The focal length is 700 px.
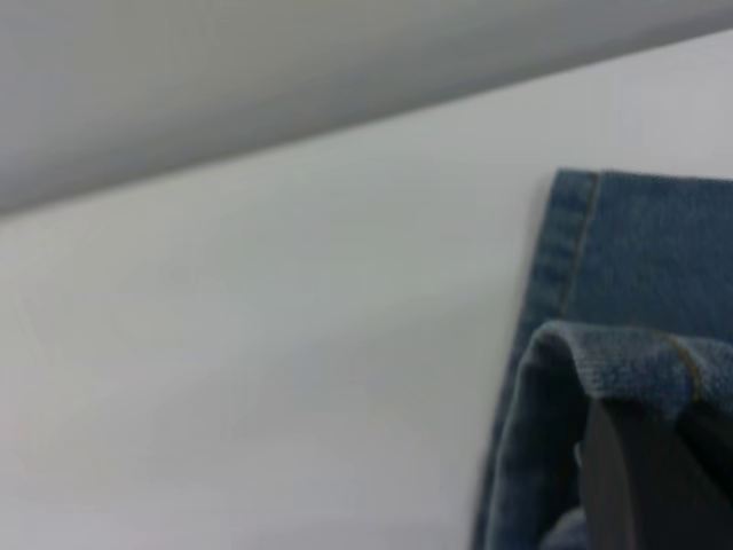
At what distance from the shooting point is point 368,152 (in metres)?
0.271

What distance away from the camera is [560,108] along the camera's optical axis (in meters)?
0.265

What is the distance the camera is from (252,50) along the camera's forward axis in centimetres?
31.1

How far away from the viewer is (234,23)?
12.13 inches

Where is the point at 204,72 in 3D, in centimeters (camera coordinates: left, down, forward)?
(7.5, -9.3, 31.3)

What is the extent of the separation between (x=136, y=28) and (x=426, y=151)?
0.460ft

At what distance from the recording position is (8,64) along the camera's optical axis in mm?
306

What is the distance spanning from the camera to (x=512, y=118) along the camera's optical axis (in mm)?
267

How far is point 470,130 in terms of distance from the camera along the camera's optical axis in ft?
0.875

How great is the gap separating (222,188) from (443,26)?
0.122 metres

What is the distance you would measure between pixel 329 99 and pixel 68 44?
11.5 cm

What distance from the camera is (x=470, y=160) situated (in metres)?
0.259

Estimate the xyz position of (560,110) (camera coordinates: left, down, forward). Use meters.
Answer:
(-0.070, -0.065, 0.264)

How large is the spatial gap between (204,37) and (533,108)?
0.485 feet
